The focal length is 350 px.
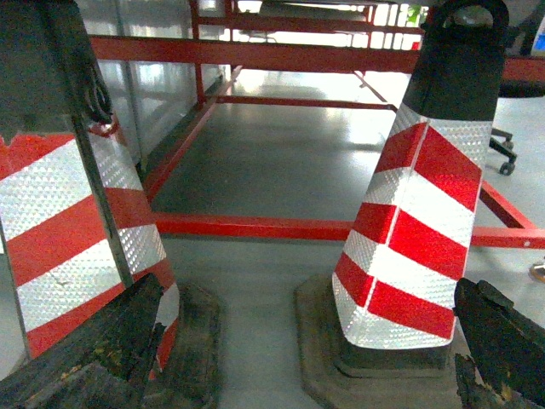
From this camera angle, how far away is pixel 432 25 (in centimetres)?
46.8

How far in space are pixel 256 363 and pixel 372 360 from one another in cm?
22.6

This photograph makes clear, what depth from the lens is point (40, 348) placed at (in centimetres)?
45.9

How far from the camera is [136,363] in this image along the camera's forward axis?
8.4 cm

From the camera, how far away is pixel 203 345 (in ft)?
2.14

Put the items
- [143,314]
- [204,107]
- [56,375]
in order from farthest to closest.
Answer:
1. [204,107]
2. [143,314]
3. [56,375]

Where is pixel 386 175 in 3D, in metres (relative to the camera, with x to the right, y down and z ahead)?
(0.169, -0.059, 0.552)

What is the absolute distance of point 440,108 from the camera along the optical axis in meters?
0.46

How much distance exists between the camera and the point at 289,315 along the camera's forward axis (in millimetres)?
794

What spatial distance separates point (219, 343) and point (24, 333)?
361 millimetres

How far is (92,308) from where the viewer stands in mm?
445

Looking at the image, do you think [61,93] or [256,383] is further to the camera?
[256,383]

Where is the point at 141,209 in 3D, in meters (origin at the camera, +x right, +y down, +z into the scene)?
(-0.210, -0.005, 0.521)

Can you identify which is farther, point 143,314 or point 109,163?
point 109,163

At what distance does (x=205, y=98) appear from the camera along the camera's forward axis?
2.02m

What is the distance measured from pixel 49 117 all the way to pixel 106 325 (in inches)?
14.89

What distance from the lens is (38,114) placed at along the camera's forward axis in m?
0.36

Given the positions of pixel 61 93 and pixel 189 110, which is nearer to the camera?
pixel 61 93

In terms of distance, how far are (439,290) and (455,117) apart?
0.939 feet

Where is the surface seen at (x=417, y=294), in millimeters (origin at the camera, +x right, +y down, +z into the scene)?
(229, 137, 574)

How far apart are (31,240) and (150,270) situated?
0.16 m

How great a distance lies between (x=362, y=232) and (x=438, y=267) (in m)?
0.14

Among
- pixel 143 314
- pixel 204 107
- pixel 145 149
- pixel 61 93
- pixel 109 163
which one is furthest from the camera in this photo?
pixel 204 107
